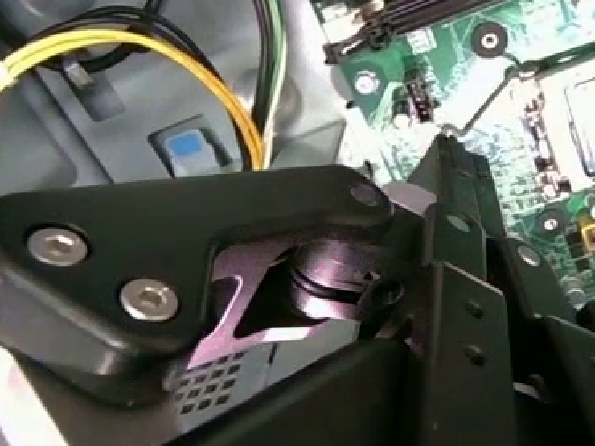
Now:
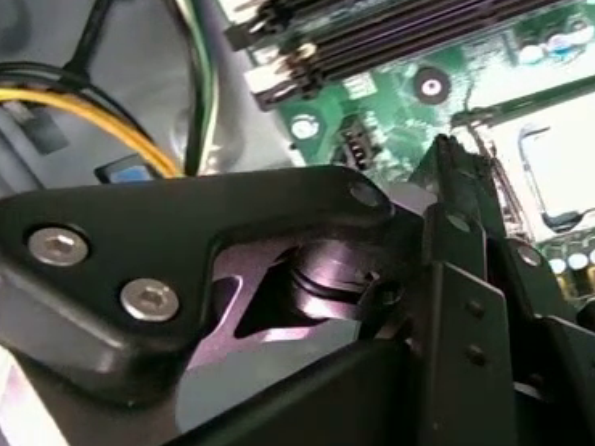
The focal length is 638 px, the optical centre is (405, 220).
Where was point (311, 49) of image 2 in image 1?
[380, 4]
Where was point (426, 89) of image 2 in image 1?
[485, 43]
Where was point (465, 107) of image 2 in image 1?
[518, 60]
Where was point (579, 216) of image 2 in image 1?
out of view
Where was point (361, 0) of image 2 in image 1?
out of view
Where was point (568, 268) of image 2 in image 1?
out of view
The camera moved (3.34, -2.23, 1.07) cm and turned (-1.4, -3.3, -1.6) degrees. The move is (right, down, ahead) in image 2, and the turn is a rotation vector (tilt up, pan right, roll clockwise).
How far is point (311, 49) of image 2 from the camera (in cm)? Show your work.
Same point in image 1: (380, 4)
Lens distortion: small
Corrected for the turn = (380, 4) rotated by (1.4, 3.3, 1.6) degrees = (423, -14)
Parallax in x = 423 - 311 = 112 px
Pixels from centre = 423 - 405 = 18 px
Depth = (focal length · move right - pixels from centre · move ahead) / parallax = (638 · 3.34 - 18 · 1.07) / 112 = (2130.92 - 19.26) / 112 = 2111.66 / 112 = 18.9 cm
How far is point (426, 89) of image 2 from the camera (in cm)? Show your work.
Same point in image 1: (485, 43)
Lens distortion: small
Corrected for the turn = (485, 43) rotated by (1.4, 3.3, 1.6) degrees = (529, 27)
Parallax in x = 529 - 426 = 103 px
Pixels from centre = 529 - 405 = 124 px
Depth = (focal length · move right - pixels from centre · move ahead) / parallax = (638 · 3.34 - 124 · 1.07) / 103 = (2130.92 - 132.68) / 103 = 1998.24 / 103 = 19.4 cm
